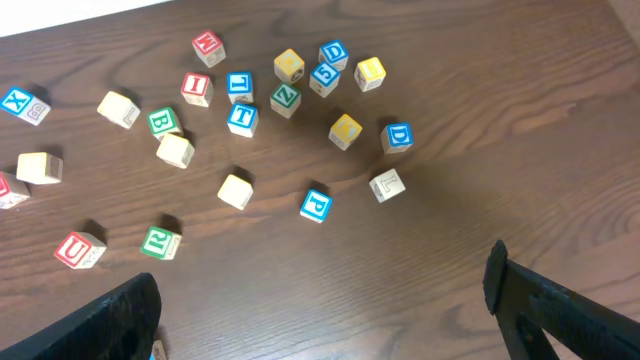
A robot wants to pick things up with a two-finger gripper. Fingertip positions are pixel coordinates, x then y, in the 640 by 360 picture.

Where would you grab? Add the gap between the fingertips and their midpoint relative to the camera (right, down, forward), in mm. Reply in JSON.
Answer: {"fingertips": [[153, 148], [194, 135]], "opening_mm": 54, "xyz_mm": [-183, -46, 415]}

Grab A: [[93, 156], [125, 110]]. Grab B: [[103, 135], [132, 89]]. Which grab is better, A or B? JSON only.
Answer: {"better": "B", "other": "finger_hits_object"}

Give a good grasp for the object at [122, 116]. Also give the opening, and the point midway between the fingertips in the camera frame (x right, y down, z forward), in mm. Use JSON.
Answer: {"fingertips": [[112, 138], [136, 92]], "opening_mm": 69, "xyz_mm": [-249, -82, 418]}

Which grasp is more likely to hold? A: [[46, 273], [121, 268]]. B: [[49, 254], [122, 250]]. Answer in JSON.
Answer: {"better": "B", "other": "slips"}

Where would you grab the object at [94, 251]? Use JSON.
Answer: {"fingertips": [[60, 231], [113, 268]]}

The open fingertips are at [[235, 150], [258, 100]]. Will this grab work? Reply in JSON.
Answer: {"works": false, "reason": "blocked"}

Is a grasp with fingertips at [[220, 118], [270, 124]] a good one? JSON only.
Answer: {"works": true}

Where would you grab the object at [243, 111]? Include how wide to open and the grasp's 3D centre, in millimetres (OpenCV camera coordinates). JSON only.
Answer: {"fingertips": [[225, 118], [264, 129]], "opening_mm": 53, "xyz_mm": [-95, -72, 430]}

